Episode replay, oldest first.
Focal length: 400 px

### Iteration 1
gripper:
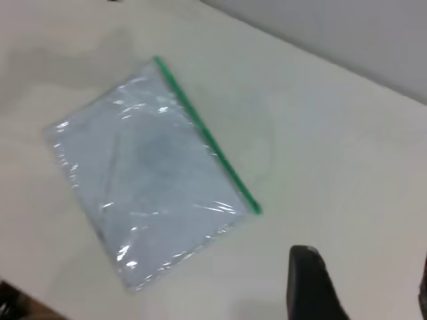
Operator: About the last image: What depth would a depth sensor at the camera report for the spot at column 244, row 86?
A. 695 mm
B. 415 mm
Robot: A. 695 mm

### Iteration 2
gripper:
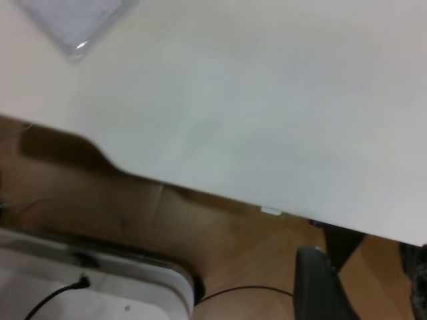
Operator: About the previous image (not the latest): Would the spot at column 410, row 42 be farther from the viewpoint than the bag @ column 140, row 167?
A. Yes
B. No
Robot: B. No
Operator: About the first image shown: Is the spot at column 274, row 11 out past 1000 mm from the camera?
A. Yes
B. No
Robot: B. No
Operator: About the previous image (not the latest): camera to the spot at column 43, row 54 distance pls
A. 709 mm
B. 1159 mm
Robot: A. 709 mm
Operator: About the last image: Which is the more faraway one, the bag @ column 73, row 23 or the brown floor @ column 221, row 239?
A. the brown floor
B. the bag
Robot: A. the brown floor
